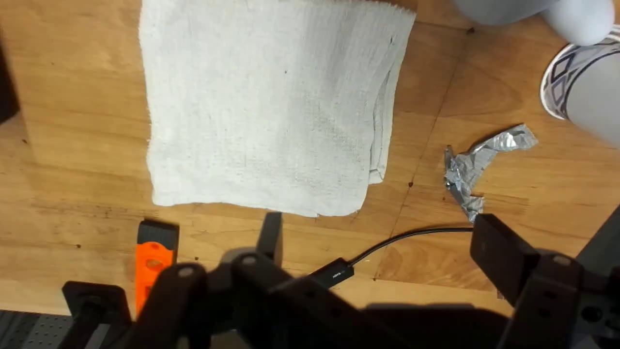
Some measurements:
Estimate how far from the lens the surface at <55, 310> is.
504 millimeters
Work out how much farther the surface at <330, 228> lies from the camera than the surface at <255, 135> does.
69 millimeters
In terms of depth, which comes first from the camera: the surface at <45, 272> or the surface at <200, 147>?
the surface at <200, 147>
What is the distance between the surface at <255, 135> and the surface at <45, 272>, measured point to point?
351 millimeters
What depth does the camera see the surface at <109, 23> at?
282 millimeters
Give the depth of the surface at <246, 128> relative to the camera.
333 millimeters
